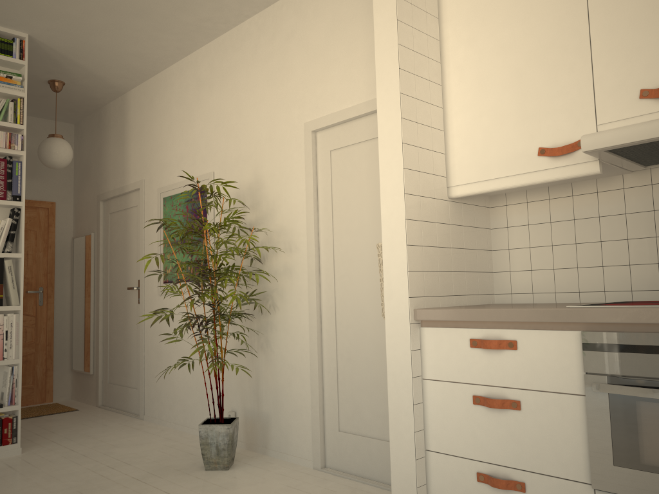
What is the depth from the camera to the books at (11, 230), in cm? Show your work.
Opposite edges: (16, 208), (7, 252)
Physical size parallel to the image plane ~ 31.8 cm
Apparent size = sqrt((16 - 7)**2 + (252 - 208)**2) = 45 px
Focal length ~ 570 px
Distance = focal length * physical size / apparent size = 570 * 31.8 / 45 = 402.8 cm
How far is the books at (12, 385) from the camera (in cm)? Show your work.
Opposite edges: (13, 366), (12, 405)
Physical size parallel to the image plane ~ 26.2 cm
Apparent size = sqrt((13 - 12)**2 + (405 - 366)**2) = 39 px
Distance = focal length * physical size / apparent size = 570 * 26.2 / 39 = 382.9 cm
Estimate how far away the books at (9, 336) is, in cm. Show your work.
Opposite edges: (9, 313), (8, 359)
Physical size parallel to the image plane ~ 31.1 cm
Apparent size = sqrt((9 - 8)**2 + (359 - 313)**2) = 46 px
Distance = focal length * physical size / apparent size = 570 * 31.1 / 46 = 385.4 cm
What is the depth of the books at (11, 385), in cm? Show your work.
Opposite edges: (11, 366), (10, 405)
Physical size parallel to the image plane ~ 26.2 cm
Apparent size = sqrt((11 - 10)**2 + (405 - 366)**2) = 39 px
Distance = focal length * physical size / apparent size = 570 * 26.2 / 39 = 382.9 cm
